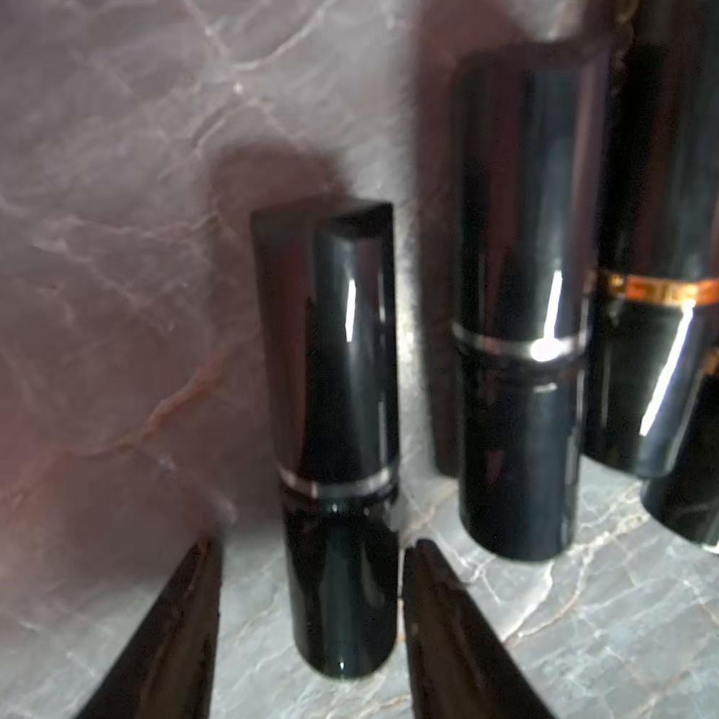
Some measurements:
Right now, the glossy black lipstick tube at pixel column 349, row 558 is 2.4 centimeters from the gripper tips.
